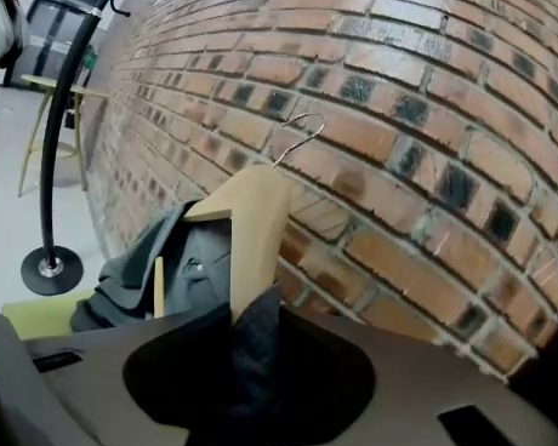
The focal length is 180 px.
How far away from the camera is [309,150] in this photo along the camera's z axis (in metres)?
0.261

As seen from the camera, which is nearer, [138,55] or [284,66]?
[284,66]

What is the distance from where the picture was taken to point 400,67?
187mm

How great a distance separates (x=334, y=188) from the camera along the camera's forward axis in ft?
0.824

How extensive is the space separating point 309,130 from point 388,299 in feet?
0.875

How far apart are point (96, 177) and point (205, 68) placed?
3.823 ft

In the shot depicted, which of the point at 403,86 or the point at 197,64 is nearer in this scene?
the point at 403,86

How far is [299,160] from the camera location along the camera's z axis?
0.884 feet

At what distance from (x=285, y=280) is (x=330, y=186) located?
0.164 metres

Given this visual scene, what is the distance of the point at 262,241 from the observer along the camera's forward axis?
11.4 centimetres

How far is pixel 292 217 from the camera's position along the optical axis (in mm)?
282

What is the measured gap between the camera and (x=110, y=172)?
681 mm

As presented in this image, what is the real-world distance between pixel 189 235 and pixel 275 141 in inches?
8.32

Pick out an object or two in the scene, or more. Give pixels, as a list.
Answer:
- hanger (254, 234)

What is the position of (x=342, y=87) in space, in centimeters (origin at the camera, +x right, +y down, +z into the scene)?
(10.0, -19.7, 22.8)

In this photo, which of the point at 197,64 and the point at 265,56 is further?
the point at 197,64

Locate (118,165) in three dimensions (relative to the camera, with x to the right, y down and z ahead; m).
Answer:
(-0.730, -0.256, 0.627)

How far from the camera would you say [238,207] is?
128 millimetres
